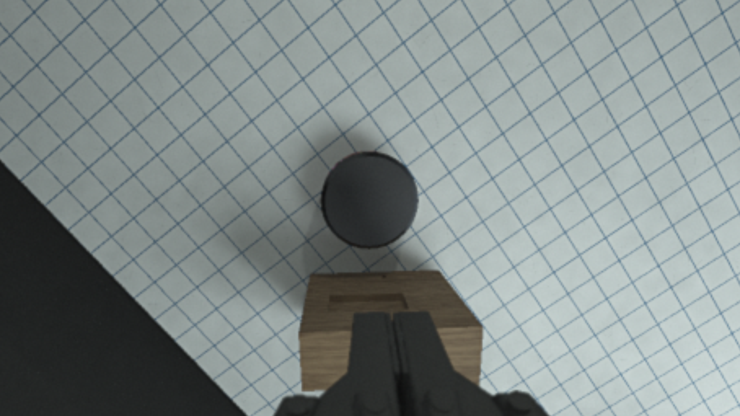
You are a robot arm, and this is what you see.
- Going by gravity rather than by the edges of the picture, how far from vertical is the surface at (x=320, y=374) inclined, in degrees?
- about 90 degrees
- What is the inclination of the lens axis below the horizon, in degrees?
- about 79 degrees
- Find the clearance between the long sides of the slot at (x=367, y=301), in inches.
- about 1.3 inches
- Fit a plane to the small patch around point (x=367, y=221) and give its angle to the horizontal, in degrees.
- about 0 degrees
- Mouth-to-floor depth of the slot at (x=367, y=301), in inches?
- about 0.3 inches
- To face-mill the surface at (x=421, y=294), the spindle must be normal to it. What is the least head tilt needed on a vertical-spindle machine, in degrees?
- about 90 degrees
